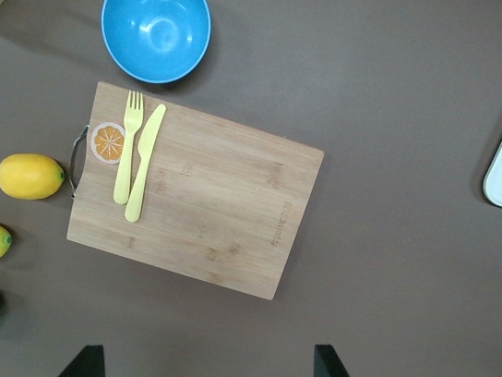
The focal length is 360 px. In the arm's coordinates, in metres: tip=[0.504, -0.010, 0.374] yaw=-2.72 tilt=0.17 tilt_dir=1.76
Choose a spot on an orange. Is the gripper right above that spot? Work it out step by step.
Orange: at (107, 137)
Going straight down, the gripper lands at: (235, 195)
Error right in the image ≈ -0.179 m
Error up in the image ≈ 0.087 m
Image right, in the arm's axes = (cos(yaw), sin(yaw)) = (cos(-2.72), sin(-2.72)) = (-0.912, -0.409)
Image up, in the arm's axes = (-sin(yaw), cos(yaw)) = (0.409, -0.912)
Move = error right × image right + error up × image up = -0.179 × (-0.912, -0.409) + 0.087 × (0.409, -0.912) = (0.199, -0.006) m
Goal = tip + move = (0.504, -0.010) + (0.199, -0.006) = (0.703, -0.016) m
Length of the move = √(0.199² + (-0.006)²) = 0.199 m
Lined up (within 0.02 m)? 0.199 ≥ 0.02, so no
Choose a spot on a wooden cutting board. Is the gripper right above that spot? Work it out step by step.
Wooden cutting board: at (228, 186)
Going straight down, the gripper lands at: (235, 195)
Error right in the image ≈ -0.010 m
Error up in the image ≈ 0.014 m
Image right, in the arm's axes = (cos(yaw), sin(yaw)) = (cos(-2.72), sin(-2.72)) = (-0.912, -0.409)
Image up, in the arm's axes = (-sin(yaw), cos(yaw)) = (0.409, -0.912)
Move = error right × image right + error up × image up = -0.010 × (-0.912, -0.409) + 0.014 × (0.409, -0.912) = (0.015, -0.009) m
Goal = tip + move = (0.504, -0.010) + (0.015, -0.009) = (0.519, -0.019) m
Length of the move = √(0.015² + (-0.009)²) = 0.017 m
Lined up (within 0.02 m)? 0.017 < 0.02, so yes
